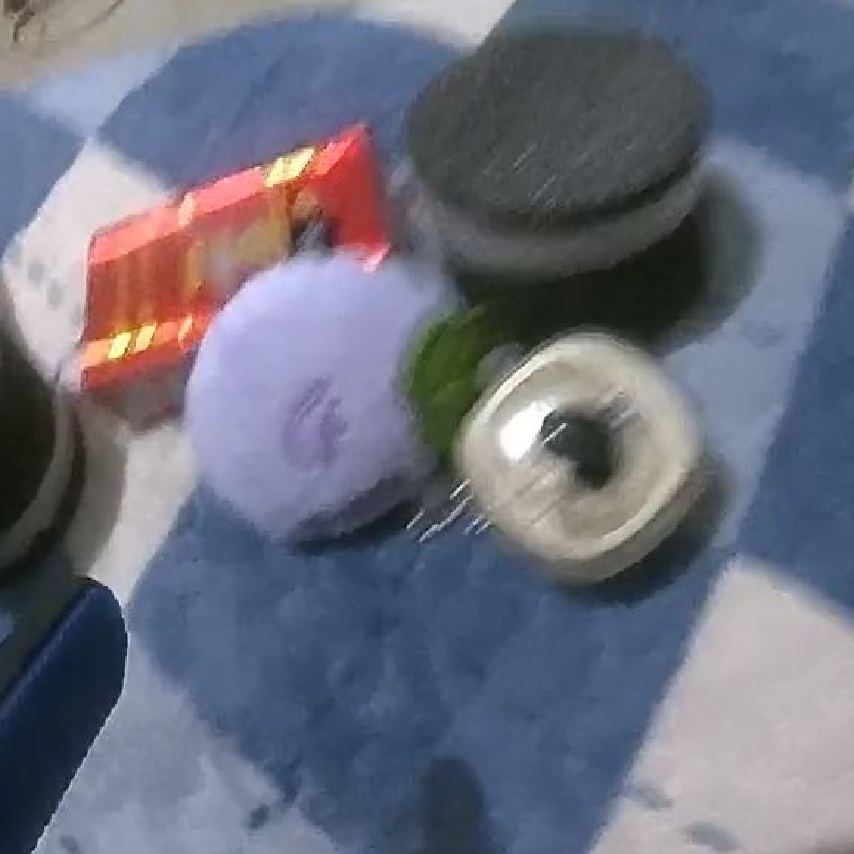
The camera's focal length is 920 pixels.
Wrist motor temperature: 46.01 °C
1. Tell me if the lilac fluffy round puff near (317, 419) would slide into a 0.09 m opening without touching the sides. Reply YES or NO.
YES
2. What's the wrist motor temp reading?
46.01 °C
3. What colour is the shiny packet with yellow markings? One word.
Red
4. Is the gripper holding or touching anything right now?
No grasp is visible; nothing appears to be held in the part of the gripper in view.
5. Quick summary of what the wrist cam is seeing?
A blurry view of small items on a blue and white patterned fabric, including a round dark-topped container, a shiny red packet, a fluffy puff and a rounded-square case.
